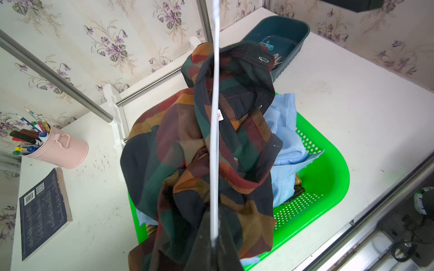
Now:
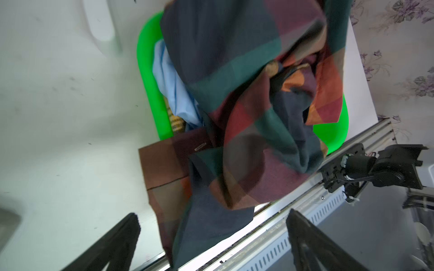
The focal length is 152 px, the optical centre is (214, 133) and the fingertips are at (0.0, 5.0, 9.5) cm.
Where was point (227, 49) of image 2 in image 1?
[144, 179]
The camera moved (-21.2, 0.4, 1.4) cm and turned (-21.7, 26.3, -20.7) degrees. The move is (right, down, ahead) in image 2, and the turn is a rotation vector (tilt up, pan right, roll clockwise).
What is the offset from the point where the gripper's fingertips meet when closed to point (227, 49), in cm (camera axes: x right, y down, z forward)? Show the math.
Same point in image 1: (144, 179)
Lens distortion: small
With the camera's turn undone = (144, 179) rotated by (21.7, -26.3, 20.7) degrees = (22, 71)
Shift in x = 22 - 227 = -205 px
Pixels from centre = 22 - 214 = -192 px
Depth = (focal length · move right - pixels from centre · move ahead) / shift = (152 · (-21.2) - (-192) · 1.4) / (-205) = (-3222.4 - (-268.8)) / (-205) = -2953.6 / (-205) = 14.4 cm
Right of the camera ≈ 1.2 cm
Down from the camera ≈ -7.5 cm
From the fingertips = (right, down, depth) - fingertips = (1.2, -7.5, 14.4) - (0.0, 5.0, 9.5) = (1.2, -12.5, 4.9) cm
If I closed now, would that point be between the fingertips? no
